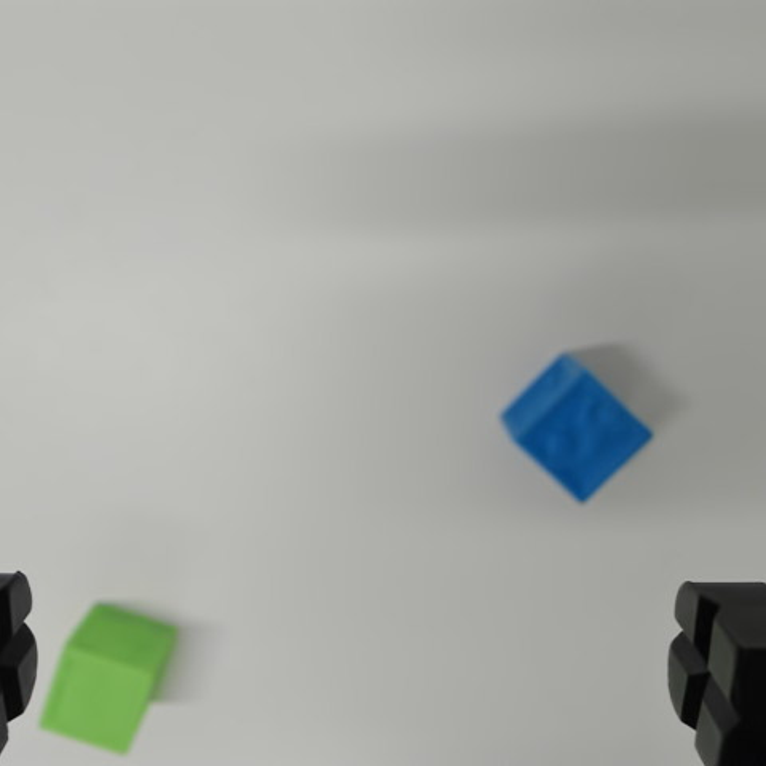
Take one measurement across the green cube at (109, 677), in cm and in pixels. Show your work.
True size ≈ 5.5 cm
Opposite edges: (60, 658), (155, 695)
Size in pixels = √((155 − 60)² + (695 − 658)²) = 102 px
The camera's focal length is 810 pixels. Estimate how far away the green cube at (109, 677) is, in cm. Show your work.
Distance from the camera = focal length × true size / size in pixels = 810 × 5.5 / 102 = 43.7 cm
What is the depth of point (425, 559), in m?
0.490
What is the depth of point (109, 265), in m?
0.444
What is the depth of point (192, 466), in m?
0.479
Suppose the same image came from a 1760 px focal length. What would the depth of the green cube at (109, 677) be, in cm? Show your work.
Distance from the camera = focal length × true size / size in pixels = 1760 × 5.5 / 102 = 94.9 cm
